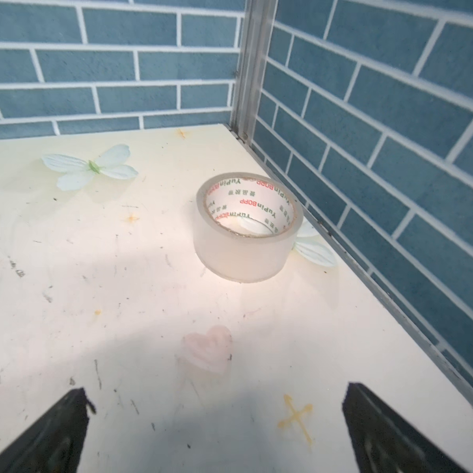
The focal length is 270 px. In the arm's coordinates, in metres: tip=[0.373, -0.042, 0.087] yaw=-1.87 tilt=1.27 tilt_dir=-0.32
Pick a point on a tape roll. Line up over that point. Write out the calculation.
Tape roll: at (241, 201)
Where the gripper would land: (198, 449)
Gap right in the image ≈ 0.037 m
Gap up in the image ≈ 0.198 m
Image right, in the arm's axes = (cos(yaw), sin(yaw)) = (cos(-1.87), sin(-1.87)) = (-0.295, -0.956)
Image up, in the arm's axes = (-sin(yaw), cos(yaw)) = (0.956, -0.295)
Move = gap right × image right + gap up × image up = 0.037 × (-0.295, -0.956) + 0.198 × (0.956, -0.295) = (0.178, -0.094) m
Goal = tip + move = (0.373, -0.042) + (0.178, -0.094) = (0.551, -0.136) m
Distance to move = √(0.178² + (-0.094)²) = 0.201 m
Lined up before the move (within 0.02 m)? 0.201 ≥ 0.02, so no
